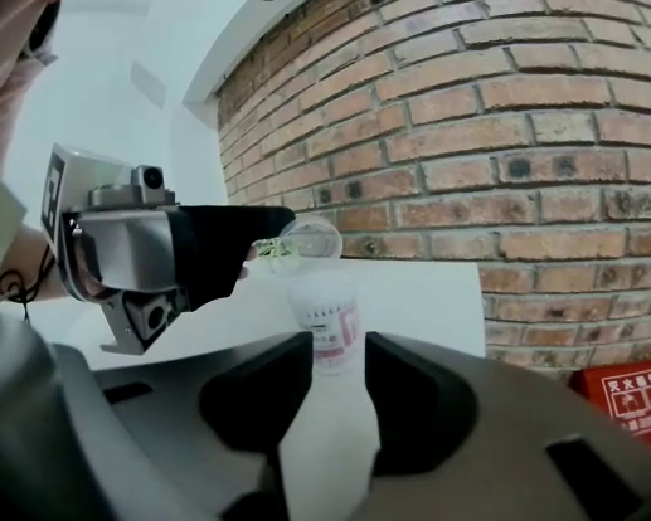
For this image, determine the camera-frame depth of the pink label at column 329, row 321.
around 13.2 cm
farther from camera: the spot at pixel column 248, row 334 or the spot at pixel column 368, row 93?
the spot at pixel column 368, row 93
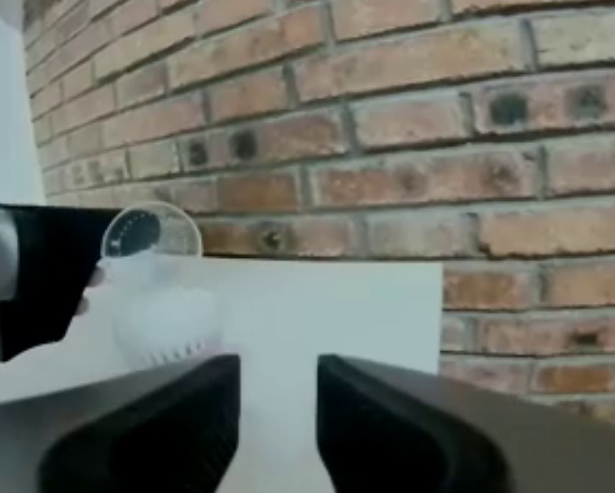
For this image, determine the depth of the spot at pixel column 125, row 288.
around 36.9 cm
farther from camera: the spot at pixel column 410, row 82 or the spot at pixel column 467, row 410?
the spot at pixel column 410, row 82
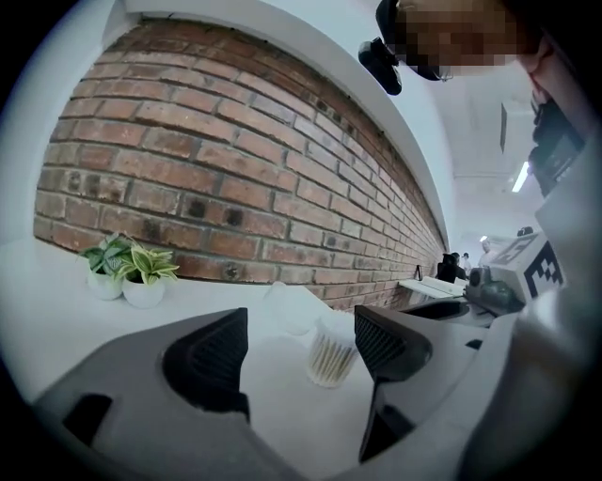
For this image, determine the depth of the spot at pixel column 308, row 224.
around 38.4 cm
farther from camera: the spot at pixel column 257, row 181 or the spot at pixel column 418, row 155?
the spot at pixel column 418, row 155
